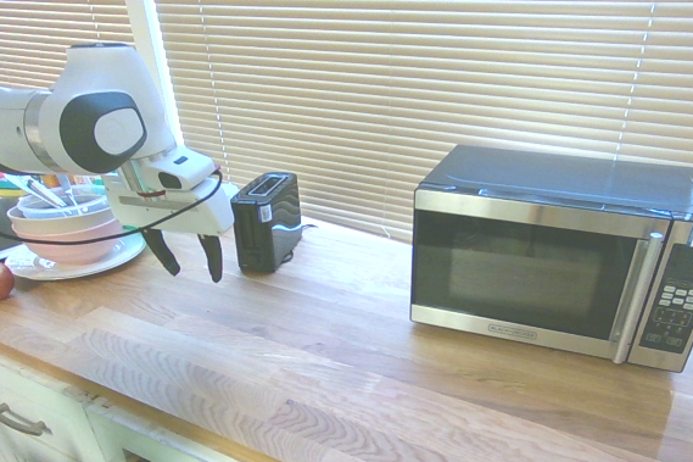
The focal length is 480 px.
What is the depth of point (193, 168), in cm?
64.2
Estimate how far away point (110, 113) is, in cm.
53.6
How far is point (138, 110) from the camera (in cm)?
57.3
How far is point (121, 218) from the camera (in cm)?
73.7
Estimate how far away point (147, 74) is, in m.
0.601
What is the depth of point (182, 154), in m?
0.662
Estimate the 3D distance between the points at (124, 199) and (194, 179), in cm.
15.4
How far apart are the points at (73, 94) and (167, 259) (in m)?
0.303
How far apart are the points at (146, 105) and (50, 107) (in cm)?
11.3
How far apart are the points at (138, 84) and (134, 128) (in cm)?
6.3
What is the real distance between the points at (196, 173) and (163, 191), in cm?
6.7
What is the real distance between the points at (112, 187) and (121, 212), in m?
0.043
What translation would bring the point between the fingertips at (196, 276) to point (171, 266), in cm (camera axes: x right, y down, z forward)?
-4.1, -1.6, -0.2
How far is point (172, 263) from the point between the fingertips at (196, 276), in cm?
4.4
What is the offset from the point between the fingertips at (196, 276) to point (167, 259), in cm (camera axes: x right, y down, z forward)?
-4.2, -2.7, -1.2
